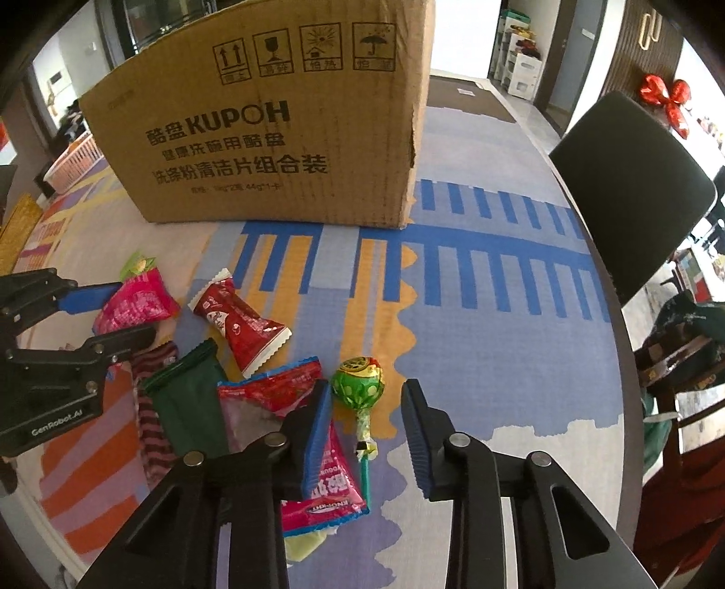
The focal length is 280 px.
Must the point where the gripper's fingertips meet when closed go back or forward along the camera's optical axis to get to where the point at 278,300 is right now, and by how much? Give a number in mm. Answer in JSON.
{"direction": "forward", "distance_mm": 28}

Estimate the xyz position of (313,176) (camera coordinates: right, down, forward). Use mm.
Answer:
(-29, -75, 140)

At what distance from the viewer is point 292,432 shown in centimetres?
8.2

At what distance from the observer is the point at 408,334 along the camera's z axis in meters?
0.147

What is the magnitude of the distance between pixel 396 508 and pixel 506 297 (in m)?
0.134

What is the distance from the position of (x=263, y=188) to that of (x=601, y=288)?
25.1cm

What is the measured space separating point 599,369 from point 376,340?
0.150 meters

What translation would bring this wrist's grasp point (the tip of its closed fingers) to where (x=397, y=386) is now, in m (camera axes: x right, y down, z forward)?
(0.014, 0.000, 0.006)

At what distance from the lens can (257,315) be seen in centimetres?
13.7

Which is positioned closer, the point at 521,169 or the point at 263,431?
the point at 263,431

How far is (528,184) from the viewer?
8.24 inches

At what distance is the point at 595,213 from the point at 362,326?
0.586 m

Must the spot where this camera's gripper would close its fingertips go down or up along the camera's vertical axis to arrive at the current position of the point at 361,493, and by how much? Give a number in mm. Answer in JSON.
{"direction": "down", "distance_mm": 46}

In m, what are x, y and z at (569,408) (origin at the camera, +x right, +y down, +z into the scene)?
(0.119, 0.057, 0.125)

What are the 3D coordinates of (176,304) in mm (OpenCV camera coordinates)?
(-126, -5, 155)

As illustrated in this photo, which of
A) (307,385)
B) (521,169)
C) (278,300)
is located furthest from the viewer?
(521,169)

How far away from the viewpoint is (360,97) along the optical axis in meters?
0.093

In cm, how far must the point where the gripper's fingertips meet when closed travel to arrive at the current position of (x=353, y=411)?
1.4

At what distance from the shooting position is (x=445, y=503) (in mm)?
108

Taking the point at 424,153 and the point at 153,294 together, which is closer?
the point at 153,294

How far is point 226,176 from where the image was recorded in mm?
141

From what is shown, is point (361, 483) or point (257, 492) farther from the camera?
point (361, 483)

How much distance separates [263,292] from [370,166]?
0.094 m

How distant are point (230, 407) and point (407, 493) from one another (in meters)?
0.092

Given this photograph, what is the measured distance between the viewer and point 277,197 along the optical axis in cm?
15.8

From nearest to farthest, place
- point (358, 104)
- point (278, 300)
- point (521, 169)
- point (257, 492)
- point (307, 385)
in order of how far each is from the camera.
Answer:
point (257, 492) → point (358, 104) → point (307, 385) → point (278, 300) → point (521, 169)

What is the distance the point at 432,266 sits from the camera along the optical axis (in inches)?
6.55
